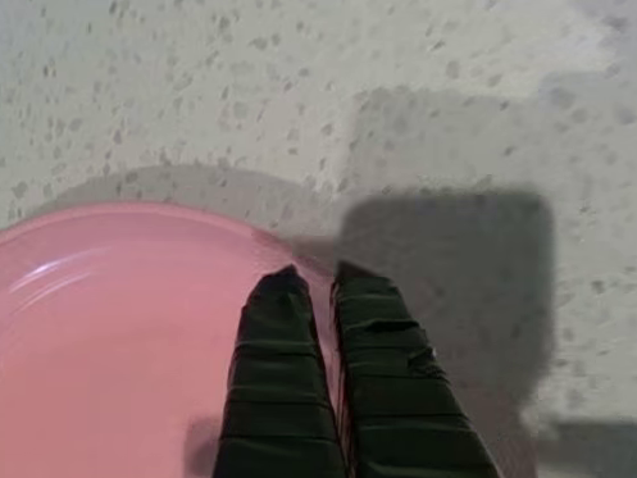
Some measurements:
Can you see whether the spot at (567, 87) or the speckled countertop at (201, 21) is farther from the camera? The speckled countertop at (201, 21)
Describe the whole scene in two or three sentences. A shiny pink plate, only partly in view, lies at the lower left on a light surface with grey specks. Two dark, ridged gripper fingers reach up from the bottom of the picture near the plate's rim. Soft grey shadows fall across the surface to the right.
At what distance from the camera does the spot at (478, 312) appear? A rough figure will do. ~22 cm
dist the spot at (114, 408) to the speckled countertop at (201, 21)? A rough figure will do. ~12 cm
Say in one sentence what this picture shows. A dark two-fingered gripper is held over the edge of a round pink plate on a pale speckled surface.
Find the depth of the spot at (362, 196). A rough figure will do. ~23 cm
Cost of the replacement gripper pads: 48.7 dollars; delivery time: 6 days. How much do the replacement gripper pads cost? The replacement gripper pads cost 48.7 dollars.
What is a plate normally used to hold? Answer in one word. Food
